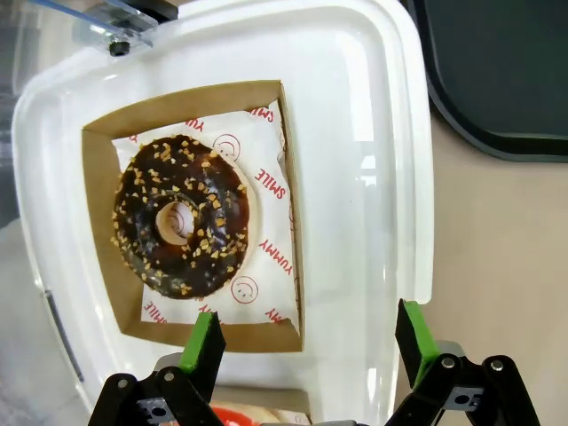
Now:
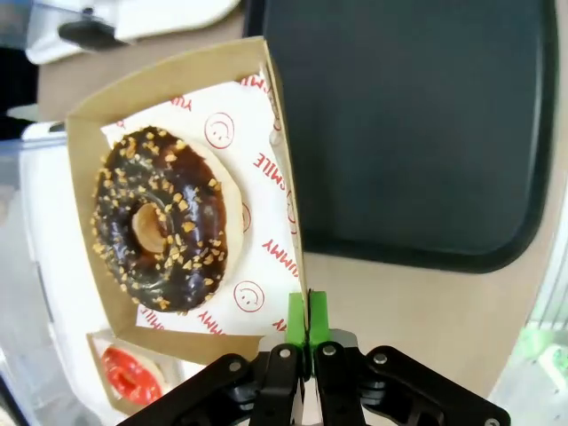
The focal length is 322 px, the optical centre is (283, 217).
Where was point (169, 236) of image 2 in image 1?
moved
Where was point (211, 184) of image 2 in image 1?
moved
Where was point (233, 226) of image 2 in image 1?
moved
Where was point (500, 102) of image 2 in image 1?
out of view
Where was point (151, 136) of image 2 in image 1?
moved
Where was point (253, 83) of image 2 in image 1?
moved
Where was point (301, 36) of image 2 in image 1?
out of view
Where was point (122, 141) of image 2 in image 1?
moved
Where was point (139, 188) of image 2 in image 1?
moved
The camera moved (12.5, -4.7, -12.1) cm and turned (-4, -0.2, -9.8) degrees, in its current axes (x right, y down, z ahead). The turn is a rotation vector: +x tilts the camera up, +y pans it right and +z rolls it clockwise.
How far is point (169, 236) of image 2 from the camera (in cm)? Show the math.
Same point in image 1: it moved, so can't triangulate
Depth by eye ≈ 13.5 cm
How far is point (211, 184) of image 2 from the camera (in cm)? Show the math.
Same point in image 1: it moved, so can't triangulate
Depth by eye ≈ 12.9 cm
